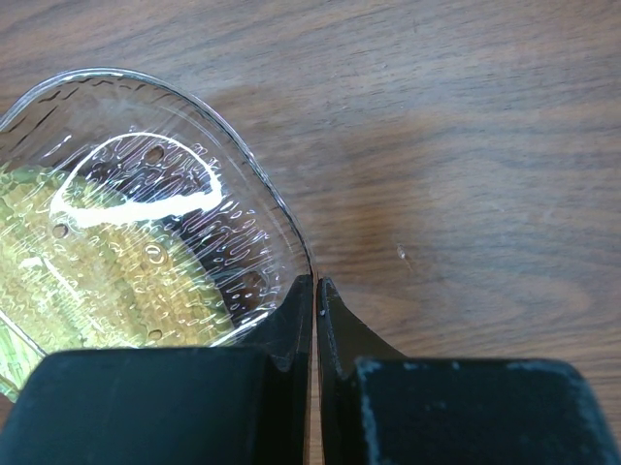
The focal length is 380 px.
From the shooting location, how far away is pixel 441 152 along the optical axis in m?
0.169

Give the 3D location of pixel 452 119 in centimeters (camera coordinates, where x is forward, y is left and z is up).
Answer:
(16.5, -5.8, 5.2)

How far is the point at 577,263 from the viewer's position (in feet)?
0.566

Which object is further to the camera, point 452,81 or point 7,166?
point 7,166

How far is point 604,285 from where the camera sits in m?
0.173

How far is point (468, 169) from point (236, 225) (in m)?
0.112

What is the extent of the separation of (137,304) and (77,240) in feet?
0.158

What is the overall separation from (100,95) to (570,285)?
24.9 centimetres

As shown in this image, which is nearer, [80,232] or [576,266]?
[576,266]

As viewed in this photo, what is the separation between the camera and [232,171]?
0.187 meters

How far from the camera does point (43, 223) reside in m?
0.208

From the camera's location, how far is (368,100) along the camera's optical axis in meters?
0.169

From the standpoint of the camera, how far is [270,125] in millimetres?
180

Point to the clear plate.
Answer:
(146, 232)

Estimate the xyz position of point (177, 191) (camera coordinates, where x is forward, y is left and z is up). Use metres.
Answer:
(0.192, 0.071, 0.024)

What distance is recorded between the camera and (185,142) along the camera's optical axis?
7.40 inches
